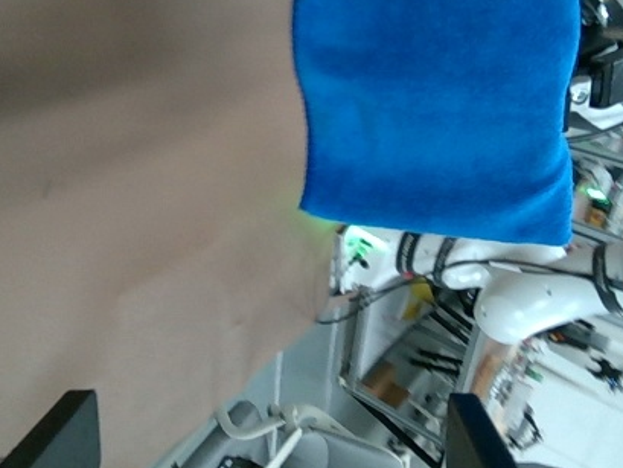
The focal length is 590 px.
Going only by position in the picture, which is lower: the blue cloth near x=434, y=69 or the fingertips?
the fingertips
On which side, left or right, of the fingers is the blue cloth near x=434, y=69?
right
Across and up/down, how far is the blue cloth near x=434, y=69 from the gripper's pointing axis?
right 73 millimetres; up 118 millimetres
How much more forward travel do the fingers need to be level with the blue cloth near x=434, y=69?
142 millimetres
